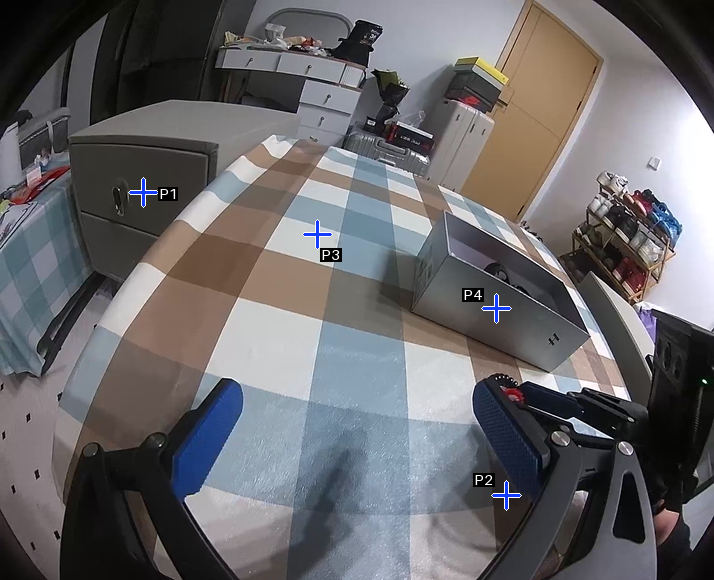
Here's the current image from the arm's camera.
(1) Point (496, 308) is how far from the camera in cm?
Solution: Approximately 20.8 centimetres.
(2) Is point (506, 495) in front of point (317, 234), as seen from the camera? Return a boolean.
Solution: true
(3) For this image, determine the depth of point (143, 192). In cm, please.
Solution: It's 30.9 centimetres away.
